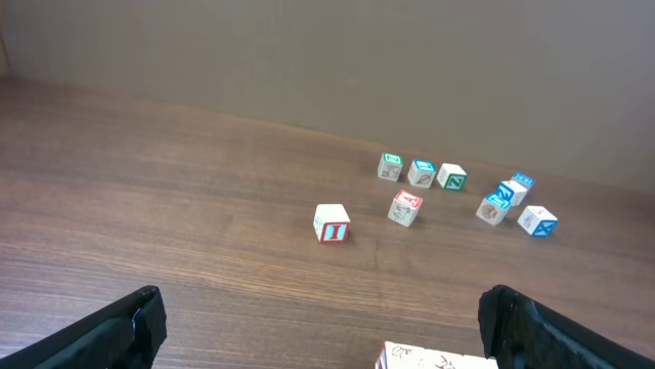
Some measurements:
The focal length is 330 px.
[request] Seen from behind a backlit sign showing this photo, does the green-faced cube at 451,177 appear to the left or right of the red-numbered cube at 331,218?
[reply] left
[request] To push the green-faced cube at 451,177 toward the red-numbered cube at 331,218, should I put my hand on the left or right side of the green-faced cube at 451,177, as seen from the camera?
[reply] right
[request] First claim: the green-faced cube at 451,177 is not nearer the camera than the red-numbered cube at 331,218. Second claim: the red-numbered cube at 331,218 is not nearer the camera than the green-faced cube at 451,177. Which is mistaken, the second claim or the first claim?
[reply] the second claim
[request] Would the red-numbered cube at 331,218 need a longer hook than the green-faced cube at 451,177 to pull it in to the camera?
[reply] no
